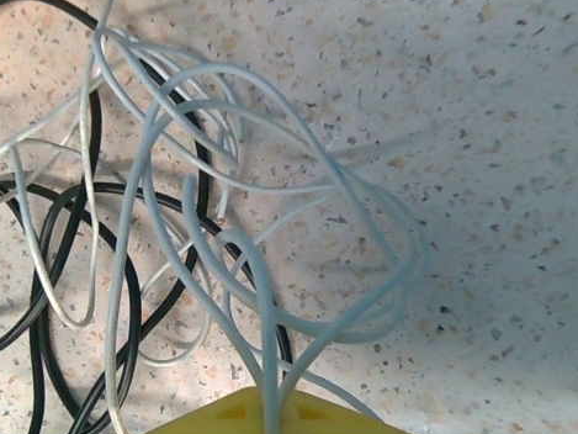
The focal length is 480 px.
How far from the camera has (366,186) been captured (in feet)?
0.447

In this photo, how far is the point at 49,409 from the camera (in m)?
0.158

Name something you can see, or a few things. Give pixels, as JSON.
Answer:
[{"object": "black cables", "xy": [41, 343]}, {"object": "whitish cable", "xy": [271, 380]}]

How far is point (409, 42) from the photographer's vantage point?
13.5 centimetres

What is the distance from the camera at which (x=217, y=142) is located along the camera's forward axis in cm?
14.5

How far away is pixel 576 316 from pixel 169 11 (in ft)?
0.475

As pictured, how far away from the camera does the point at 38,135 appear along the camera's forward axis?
6.34 inches

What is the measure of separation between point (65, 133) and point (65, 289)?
52mm

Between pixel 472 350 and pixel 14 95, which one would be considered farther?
pixel 14 95

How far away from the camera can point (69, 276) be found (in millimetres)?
157

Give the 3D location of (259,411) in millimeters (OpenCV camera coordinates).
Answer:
(-5, 32, 78)

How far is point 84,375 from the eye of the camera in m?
0.155

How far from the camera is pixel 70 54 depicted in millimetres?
158

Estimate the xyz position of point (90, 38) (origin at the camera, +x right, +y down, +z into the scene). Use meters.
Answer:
(-0.065, -0.058, 0.157)

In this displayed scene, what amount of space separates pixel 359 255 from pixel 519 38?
70mm

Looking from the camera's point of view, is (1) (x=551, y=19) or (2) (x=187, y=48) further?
(2) (x=187, y=48)

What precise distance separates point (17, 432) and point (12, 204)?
0.262 ft
